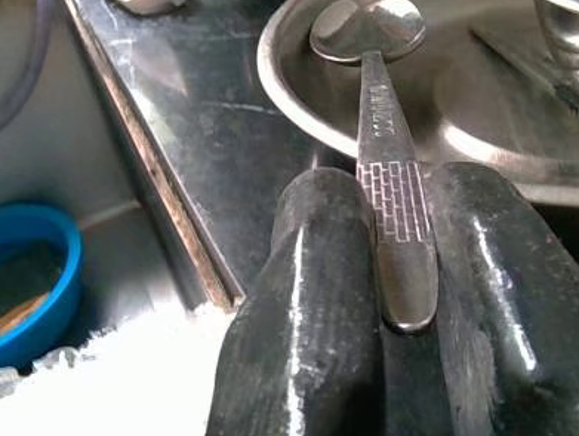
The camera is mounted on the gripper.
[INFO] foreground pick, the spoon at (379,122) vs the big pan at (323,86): The spoon.
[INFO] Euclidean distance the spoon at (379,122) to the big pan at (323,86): 5.9 cm.
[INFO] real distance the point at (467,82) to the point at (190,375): 14.1 cm.
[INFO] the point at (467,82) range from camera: 19.9 cm.
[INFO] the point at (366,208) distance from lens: 8.5 cm.
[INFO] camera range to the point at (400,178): 11.1 cm.
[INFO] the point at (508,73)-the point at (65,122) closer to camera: The point at (508,73).
